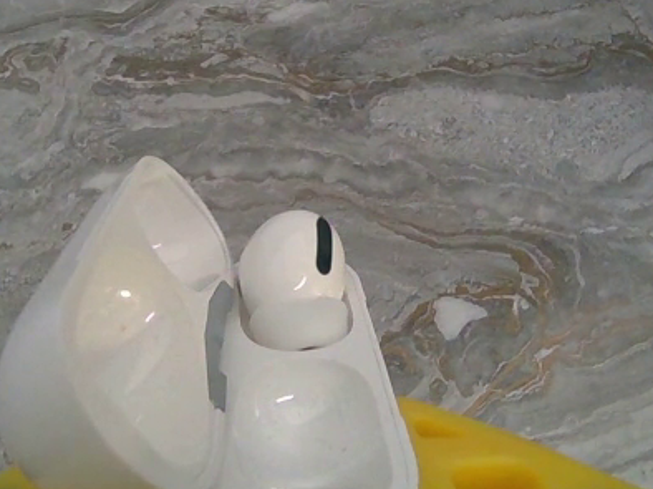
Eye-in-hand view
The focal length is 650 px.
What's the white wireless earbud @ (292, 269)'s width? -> 1.3 cm.
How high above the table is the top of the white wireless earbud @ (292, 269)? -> 18.3 cm.
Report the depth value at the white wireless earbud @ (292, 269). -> 8.2 cm.
